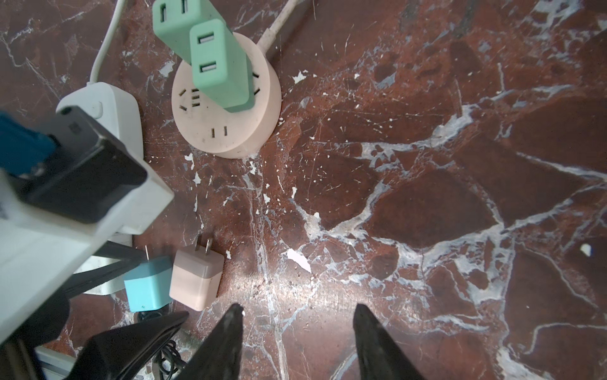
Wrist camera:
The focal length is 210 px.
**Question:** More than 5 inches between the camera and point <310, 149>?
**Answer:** Yes.

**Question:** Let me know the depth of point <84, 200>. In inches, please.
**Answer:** 3.2 inches.

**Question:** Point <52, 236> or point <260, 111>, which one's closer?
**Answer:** Point <52, 236>.

